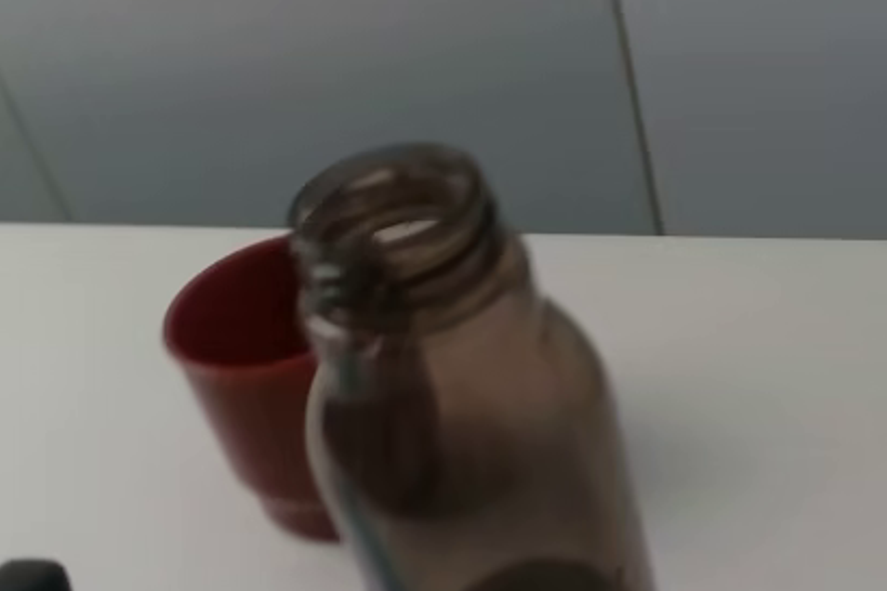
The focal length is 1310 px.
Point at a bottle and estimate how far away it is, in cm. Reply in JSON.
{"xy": [464, 434], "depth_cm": 25.7}
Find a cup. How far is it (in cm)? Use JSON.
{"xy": [232, 332], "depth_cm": 47.7}
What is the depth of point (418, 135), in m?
0.749
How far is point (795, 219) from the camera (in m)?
0.713
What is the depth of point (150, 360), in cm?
59.3
